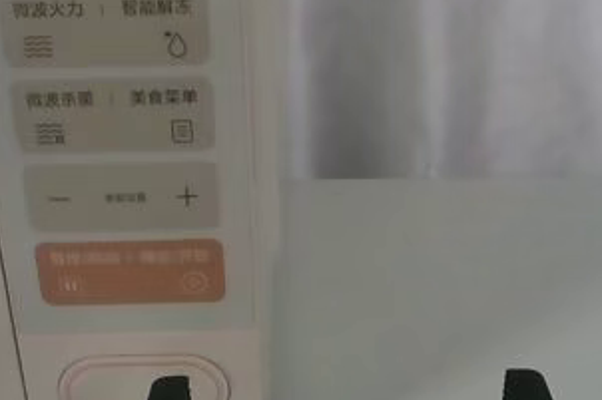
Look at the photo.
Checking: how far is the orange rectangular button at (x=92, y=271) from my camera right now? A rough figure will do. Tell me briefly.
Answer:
Around 25 cm.
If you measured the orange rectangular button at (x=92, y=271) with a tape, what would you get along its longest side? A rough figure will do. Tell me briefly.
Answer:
About 6 cm, I think.
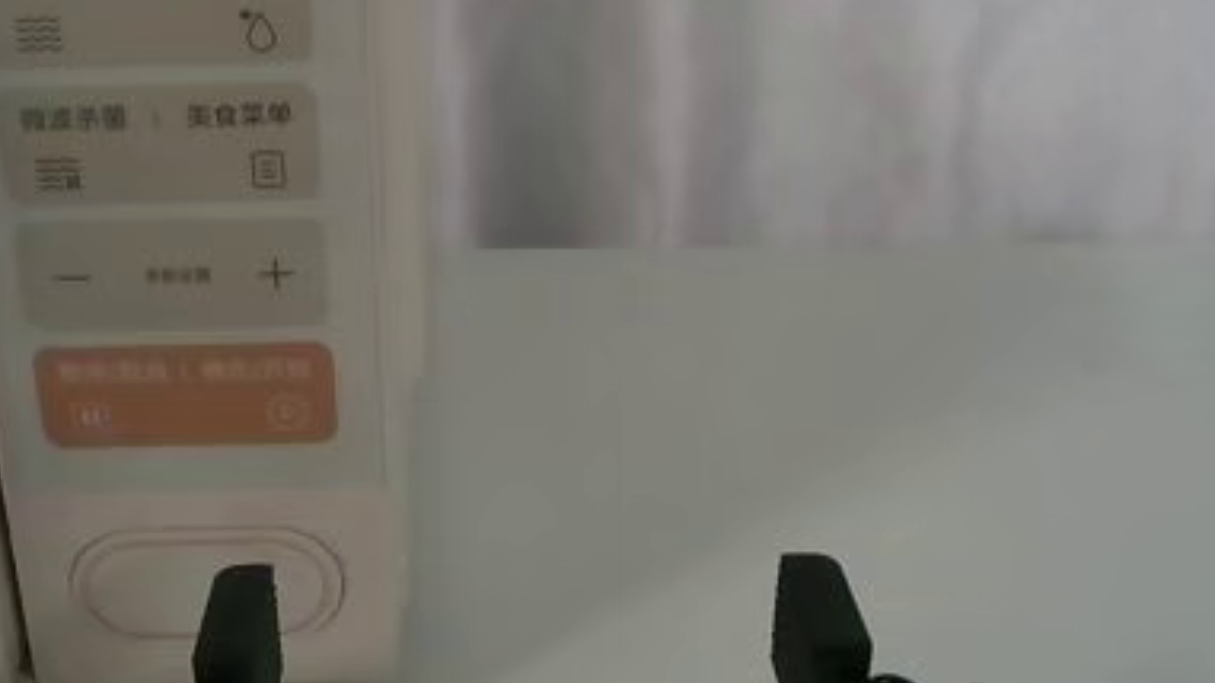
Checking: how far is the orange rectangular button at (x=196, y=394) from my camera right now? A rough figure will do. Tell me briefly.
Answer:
Around 25 cm.
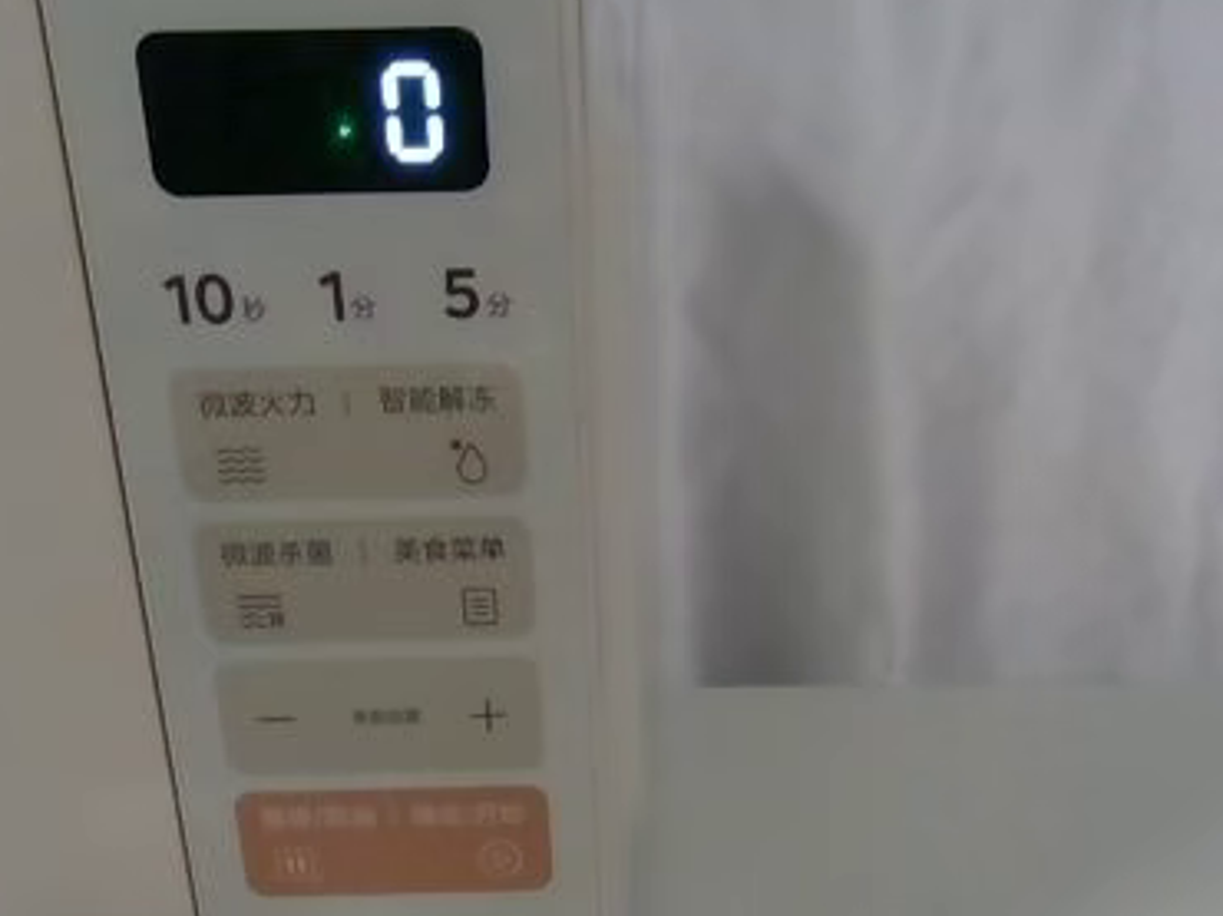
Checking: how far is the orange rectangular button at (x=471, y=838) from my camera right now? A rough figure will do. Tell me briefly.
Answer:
Around 25 cm.
